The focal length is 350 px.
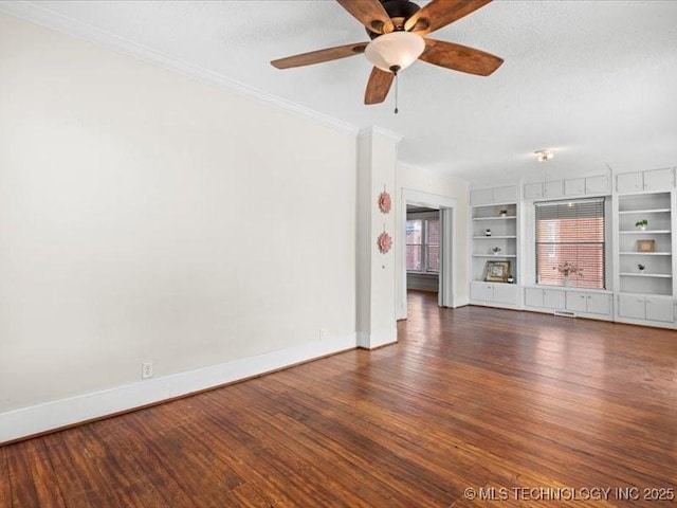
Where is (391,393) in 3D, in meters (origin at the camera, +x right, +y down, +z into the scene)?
(0.48, 1.25, 3.12)

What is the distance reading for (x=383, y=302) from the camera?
15.3ft

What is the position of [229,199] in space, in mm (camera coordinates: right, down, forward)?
(-1048, -522, 3340)

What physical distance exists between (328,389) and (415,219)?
8237mm

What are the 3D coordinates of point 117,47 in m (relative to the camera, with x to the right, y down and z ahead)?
(-1.68, -1.57, 2.66)

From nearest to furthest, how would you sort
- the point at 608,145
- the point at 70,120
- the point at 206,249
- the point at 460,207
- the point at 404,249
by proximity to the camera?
the point at 70,120, the point at 206,249, the point at 608,145, the point at 404,249, the point at 460,207

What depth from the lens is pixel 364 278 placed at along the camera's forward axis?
451 centimetres

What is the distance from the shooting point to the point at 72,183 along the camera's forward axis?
98.3 inches

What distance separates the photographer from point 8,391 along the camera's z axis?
7.48 feet

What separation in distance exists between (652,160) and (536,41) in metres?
4.95

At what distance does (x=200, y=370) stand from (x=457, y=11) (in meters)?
3.24

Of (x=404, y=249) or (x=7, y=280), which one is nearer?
(x=7, y=280)

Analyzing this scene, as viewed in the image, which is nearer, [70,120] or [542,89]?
[70,120]

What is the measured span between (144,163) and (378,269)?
2869 mm

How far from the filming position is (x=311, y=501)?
1782mm

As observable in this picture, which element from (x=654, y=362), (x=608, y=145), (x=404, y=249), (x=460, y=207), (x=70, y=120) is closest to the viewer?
(x=70, y=120)

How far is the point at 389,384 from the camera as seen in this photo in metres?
3.31

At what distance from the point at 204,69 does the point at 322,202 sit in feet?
5.88

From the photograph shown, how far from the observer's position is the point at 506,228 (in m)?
8.02

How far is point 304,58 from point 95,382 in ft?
9.03

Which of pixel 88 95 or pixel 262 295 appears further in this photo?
pixel 262 295

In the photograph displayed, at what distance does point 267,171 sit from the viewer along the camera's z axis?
3629 millimetres

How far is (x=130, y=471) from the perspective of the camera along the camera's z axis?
202cm
